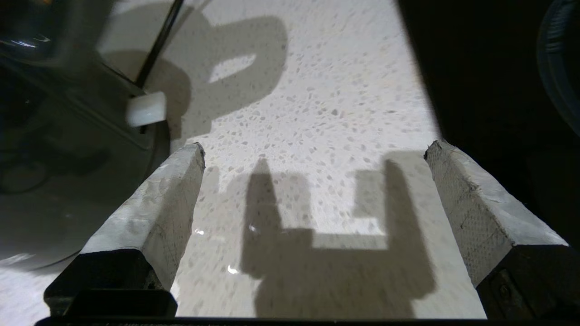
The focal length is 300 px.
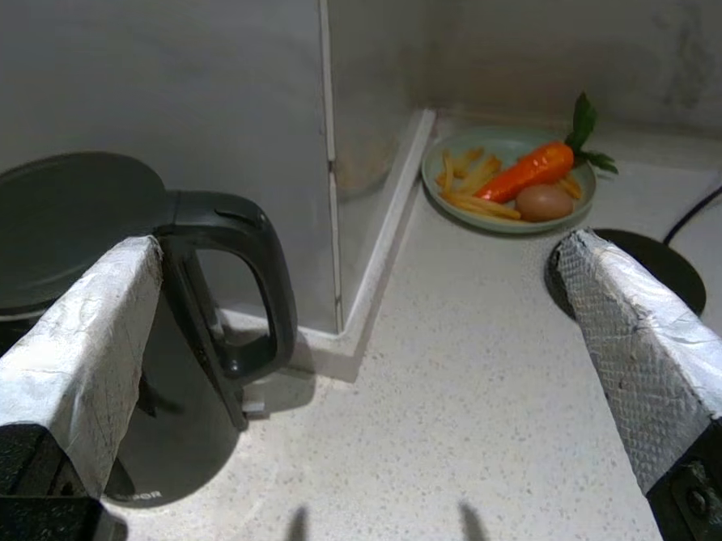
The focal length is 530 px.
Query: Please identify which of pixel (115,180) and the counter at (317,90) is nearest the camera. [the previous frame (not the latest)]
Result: pixel (115,180)
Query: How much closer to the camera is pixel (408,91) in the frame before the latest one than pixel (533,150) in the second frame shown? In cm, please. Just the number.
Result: 46.0
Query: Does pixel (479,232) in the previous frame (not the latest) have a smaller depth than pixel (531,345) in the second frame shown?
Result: yep
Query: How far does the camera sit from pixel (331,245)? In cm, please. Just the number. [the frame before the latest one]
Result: 15.8
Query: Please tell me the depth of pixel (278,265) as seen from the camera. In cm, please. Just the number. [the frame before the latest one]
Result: 16.0
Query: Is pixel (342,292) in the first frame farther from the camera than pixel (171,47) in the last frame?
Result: nope
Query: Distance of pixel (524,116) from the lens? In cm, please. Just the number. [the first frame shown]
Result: 16.0
